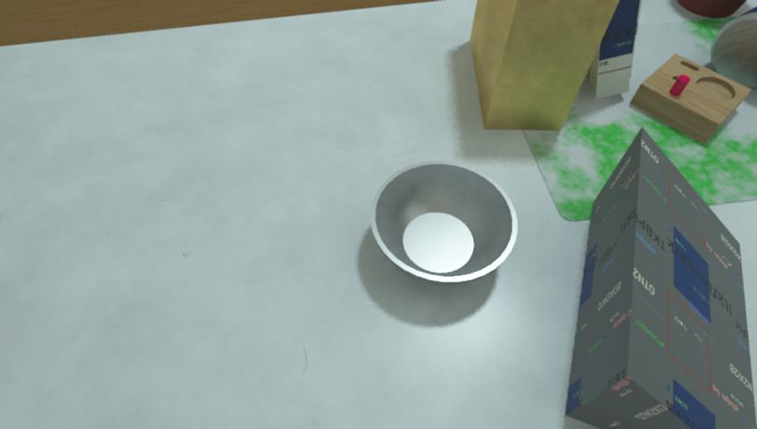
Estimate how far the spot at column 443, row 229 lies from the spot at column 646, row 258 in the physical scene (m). 0.130
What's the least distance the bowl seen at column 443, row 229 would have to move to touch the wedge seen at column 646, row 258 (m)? 0.052
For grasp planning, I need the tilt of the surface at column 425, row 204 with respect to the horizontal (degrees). 41
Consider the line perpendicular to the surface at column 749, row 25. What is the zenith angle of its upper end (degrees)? 90
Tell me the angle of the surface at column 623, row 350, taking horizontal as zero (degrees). 90
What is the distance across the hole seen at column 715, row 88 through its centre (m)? 0.031
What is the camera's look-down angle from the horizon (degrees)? 55
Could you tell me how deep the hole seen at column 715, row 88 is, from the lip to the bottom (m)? 0.005
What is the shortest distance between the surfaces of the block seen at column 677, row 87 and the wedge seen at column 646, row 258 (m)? 0.095
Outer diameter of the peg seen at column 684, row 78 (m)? 0.009
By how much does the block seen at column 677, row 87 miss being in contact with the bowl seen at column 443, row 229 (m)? 0.185
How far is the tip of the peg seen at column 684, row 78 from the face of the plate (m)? 0.015
